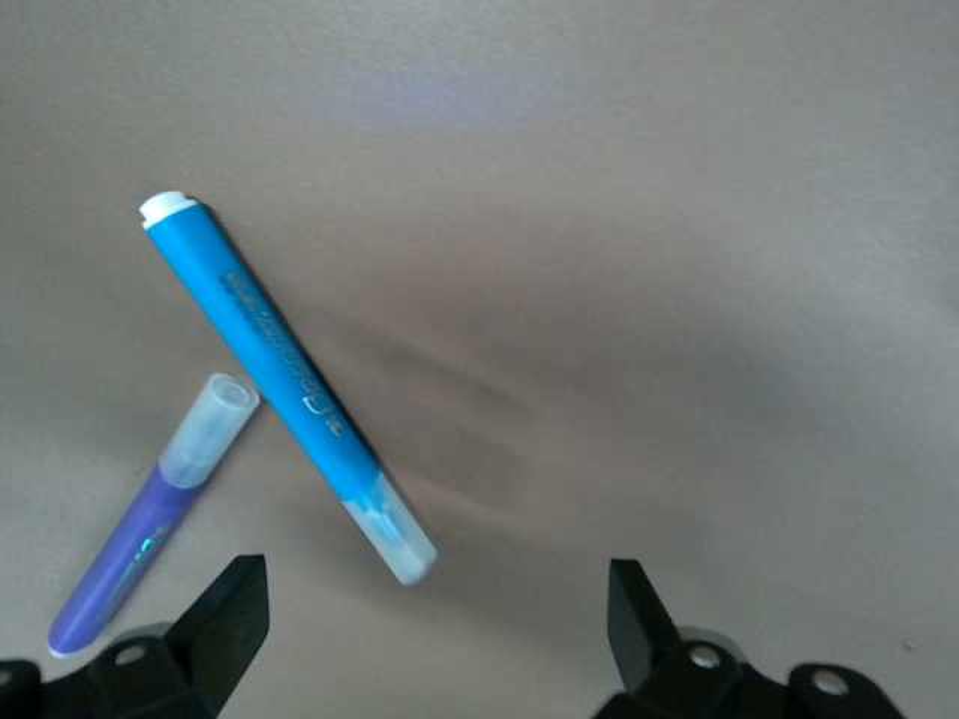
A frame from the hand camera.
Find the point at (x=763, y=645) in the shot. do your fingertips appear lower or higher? Higher.
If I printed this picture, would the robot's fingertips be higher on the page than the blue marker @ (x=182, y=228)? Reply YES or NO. NO.
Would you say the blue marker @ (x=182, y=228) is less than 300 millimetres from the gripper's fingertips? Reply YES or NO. YES.
